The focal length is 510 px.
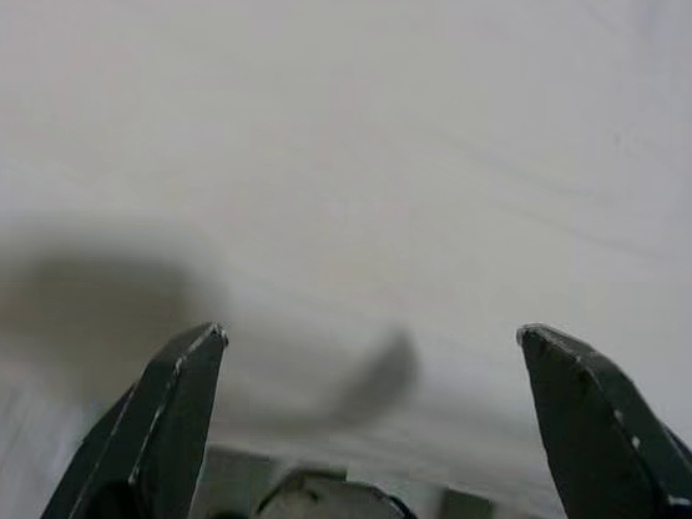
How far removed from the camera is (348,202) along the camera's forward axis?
0.16 meters

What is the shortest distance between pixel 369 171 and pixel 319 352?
59 millimetres

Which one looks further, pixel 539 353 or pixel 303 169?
pixel 303 169

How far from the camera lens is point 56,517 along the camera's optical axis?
6.1 cm

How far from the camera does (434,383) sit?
0.16m

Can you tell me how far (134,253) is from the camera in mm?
140

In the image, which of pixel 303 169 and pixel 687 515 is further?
pixel 303 169

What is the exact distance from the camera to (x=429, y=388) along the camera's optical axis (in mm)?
165

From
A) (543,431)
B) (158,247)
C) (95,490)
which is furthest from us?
(158,247)

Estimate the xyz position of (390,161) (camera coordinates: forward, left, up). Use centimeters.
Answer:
(16.5, -1.4, 3.2)

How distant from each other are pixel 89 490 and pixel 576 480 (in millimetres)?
76

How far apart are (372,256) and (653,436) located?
0.10 m

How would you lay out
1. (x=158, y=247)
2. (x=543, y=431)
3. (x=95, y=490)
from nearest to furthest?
(x=95, y=490)
(x=543, y=431)
(x=158, y=247)

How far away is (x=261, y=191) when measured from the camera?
0.15 metres

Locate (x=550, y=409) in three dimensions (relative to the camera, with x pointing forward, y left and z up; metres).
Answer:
(0.098, -0.039, -0.029)

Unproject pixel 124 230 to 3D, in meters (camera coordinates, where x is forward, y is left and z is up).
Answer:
(0.139, 0.062, 0.008)

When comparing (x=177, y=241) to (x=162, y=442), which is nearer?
(x=162, y=442)

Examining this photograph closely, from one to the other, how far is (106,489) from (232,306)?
84mm

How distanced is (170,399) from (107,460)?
0.51 inches

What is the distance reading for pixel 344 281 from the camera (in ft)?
0.50

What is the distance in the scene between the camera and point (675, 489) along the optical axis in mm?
67

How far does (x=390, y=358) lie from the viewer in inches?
6.28

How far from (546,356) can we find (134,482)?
7.6cm
